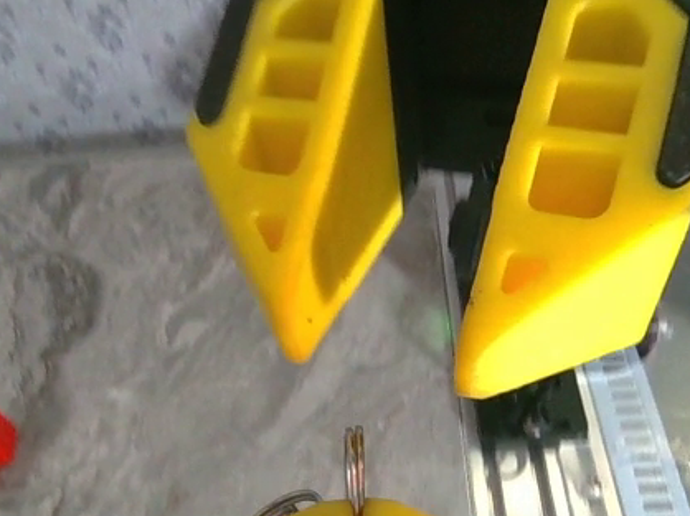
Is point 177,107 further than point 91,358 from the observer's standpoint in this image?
Yes

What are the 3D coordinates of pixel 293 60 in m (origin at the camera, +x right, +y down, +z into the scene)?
(-0.008, -0.031, 0.105)

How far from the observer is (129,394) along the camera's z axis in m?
0.471

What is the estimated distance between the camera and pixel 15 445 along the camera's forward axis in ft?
1.474

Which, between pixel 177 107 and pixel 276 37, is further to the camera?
pixel 177 107

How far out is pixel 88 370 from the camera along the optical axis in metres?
0.490

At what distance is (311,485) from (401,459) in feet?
0.201

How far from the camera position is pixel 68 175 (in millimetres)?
658

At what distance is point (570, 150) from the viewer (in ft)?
0.288

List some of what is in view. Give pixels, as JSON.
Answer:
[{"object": "keyring", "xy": [354, 470]}]

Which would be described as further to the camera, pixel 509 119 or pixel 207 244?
pixel 207 244

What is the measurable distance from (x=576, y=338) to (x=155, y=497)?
0.388m

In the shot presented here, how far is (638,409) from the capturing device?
1.389ft

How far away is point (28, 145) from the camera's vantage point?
29.97 inches

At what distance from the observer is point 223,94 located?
0.105m

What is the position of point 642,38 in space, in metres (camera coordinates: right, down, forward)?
(0.042, -0.031, 0.093)

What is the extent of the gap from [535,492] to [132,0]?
1.853 feet

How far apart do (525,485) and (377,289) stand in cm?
18.9
